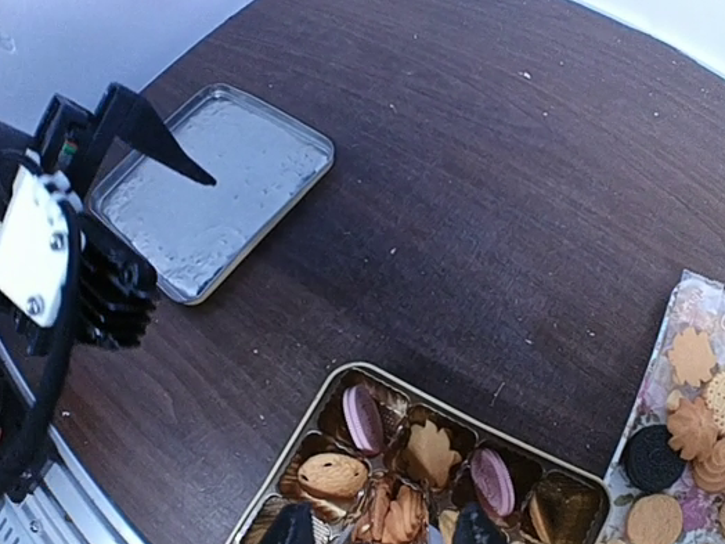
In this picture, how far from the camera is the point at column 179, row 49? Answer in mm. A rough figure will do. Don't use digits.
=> Five hundred forty-six millimetres.
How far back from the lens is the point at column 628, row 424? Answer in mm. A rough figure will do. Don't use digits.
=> Two hundred sixty-six millimetres.
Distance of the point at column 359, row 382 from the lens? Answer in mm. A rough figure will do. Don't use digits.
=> Two hundred sixty-nine millimetres.
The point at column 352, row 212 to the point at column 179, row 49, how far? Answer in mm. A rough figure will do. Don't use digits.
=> Three hundred eighty-four millimetres.
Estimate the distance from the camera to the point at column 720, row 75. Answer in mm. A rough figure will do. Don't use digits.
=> Four hundred seven millimetres.
